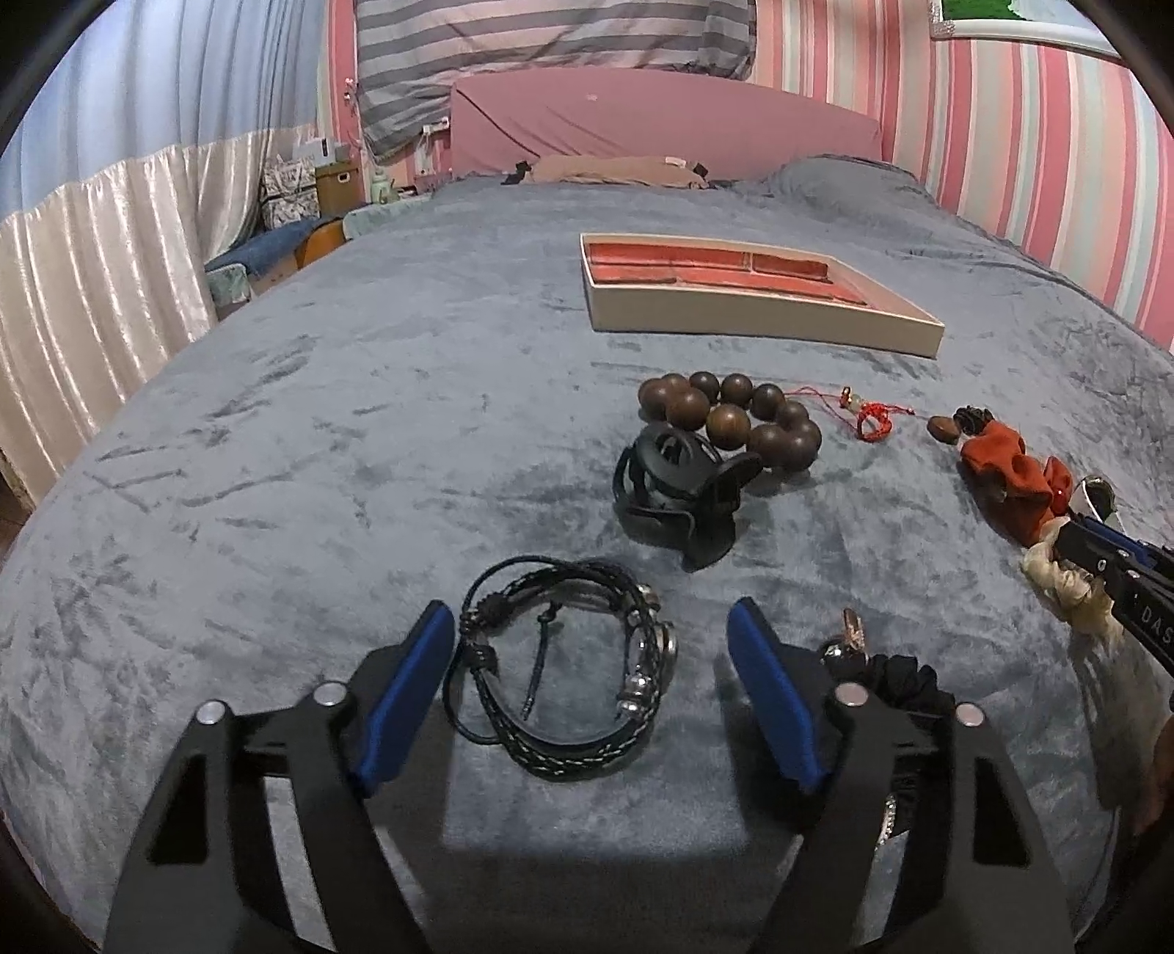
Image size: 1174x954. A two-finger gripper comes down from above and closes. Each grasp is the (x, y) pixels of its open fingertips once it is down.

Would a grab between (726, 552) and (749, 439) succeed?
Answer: Yes

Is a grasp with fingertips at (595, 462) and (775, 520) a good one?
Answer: Yes

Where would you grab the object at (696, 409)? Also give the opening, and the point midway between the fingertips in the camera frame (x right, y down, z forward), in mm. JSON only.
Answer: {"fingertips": [[616, 445], [804, 493]], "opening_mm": 84, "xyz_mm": [52, -5, 186]}

